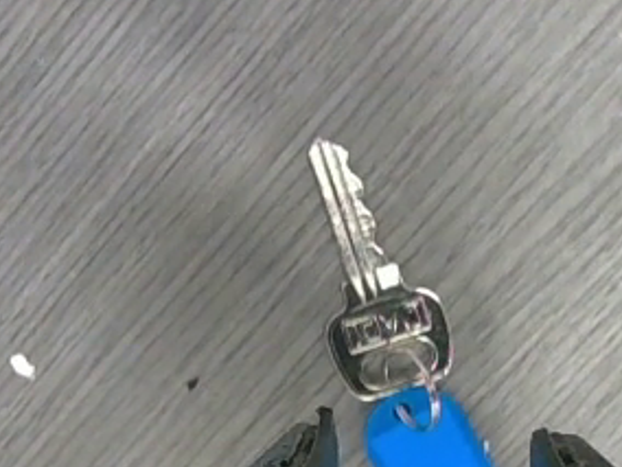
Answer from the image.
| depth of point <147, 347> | 180 millimeters |
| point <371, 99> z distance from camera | 171 millimeters |
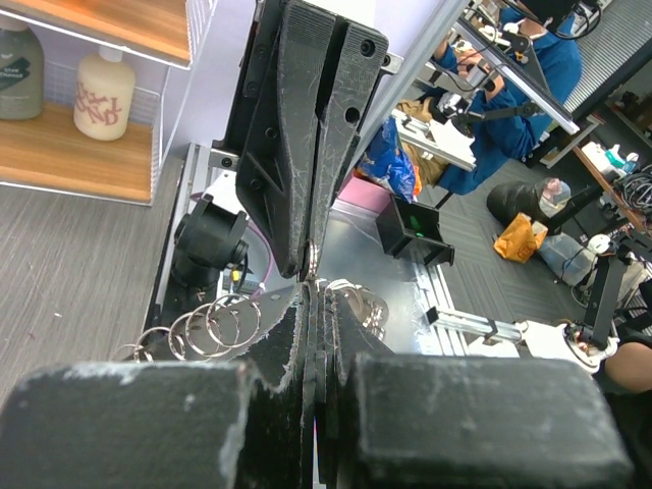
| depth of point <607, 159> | 2568 millimeters |
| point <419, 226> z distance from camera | 977 millimeters |
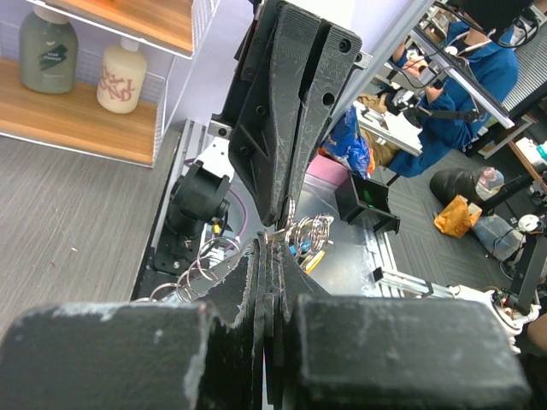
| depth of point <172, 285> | 521 millimeters |
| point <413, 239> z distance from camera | 2637 millimeters |
